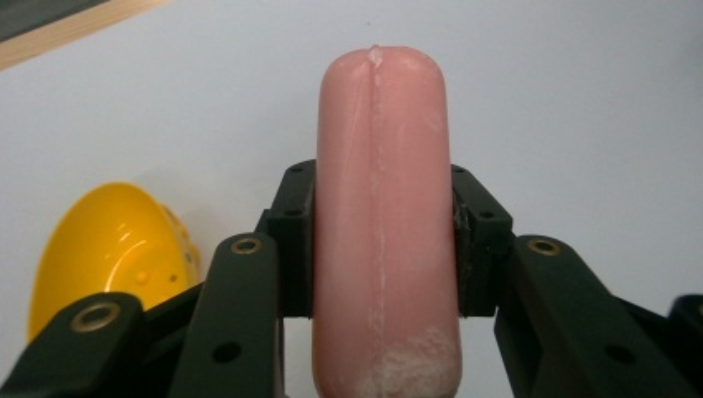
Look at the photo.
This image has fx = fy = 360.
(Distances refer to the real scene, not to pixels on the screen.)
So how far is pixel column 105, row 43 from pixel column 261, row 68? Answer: It comes to 5.5 inches.
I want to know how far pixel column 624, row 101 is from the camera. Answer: That's 11.3 inches.
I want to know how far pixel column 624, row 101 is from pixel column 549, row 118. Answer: They're about 2.6 inches apart.
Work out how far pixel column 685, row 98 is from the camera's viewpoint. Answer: Pixel column 685, row 98 sits about 11.4 inches away.
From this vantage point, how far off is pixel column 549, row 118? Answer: Approximately 11.1 inches.
